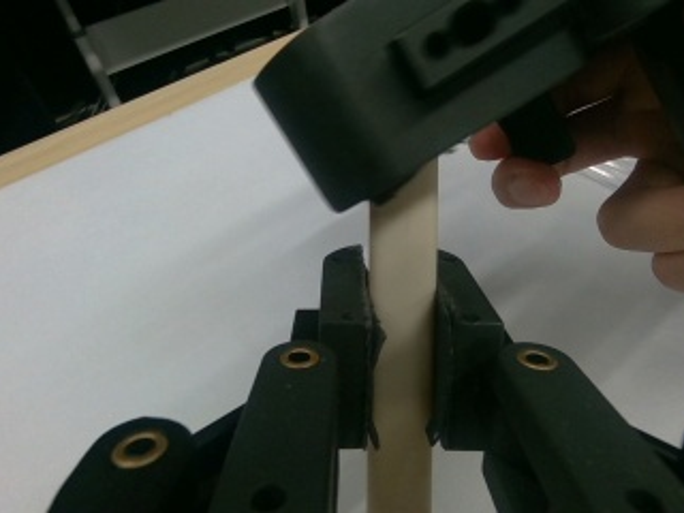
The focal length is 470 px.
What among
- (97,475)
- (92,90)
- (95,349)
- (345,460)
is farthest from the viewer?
(92,90)

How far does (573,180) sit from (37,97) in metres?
1.370

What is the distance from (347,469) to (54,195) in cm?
27.4

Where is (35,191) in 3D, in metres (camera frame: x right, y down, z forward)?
(-0.214, -0.046, 0.325)

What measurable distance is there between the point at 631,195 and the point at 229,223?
0.211 metres

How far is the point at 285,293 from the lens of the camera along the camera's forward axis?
238 mm

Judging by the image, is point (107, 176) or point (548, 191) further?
point (107, 176)

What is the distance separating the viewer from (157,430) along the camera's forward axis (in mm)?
62

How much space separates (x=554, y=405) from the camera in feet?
0.202

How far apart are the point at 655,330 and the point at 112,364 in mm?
248

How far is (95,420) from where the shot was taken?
0.204m

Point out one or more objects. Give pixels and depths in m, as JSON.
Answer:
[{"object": "case", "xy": [405, 321], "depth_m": 0.086}]

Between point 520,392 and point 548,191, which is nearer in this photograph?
point 520,392

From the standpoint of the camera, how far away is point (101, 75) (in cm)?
148.1

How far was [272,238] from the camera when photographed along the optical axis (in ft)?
0.872

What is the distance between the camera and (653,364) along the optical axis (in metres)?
0.189

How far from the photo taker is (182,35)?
5.179 feet

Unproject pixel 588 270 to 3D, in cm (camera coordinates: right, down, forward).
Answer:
(12.1, 0.7, 22.4)
